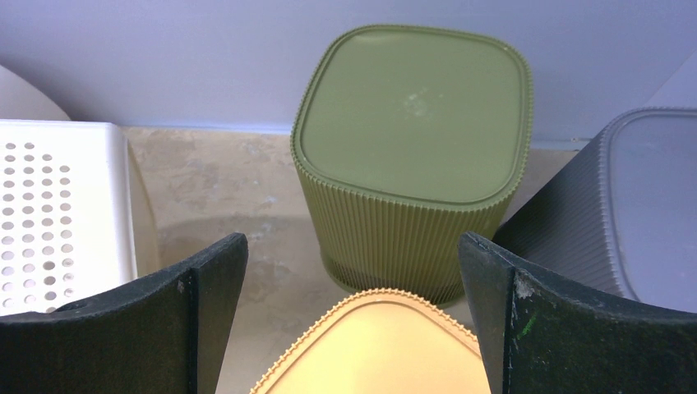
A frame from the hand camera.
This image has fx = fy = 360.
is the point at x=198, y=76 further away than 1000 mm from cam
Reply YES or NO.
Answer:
NO
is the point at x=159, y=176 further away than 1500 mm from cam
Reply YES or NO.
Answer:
NO
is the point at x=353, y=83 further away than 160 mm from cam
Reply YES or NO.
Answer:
YES
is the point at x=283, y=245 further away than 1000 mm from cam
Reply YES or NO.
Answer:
NO
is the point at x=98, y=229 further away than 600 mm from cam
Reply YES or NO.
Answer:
NO
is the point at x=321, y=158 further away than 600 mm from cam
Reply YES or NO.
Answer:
NO
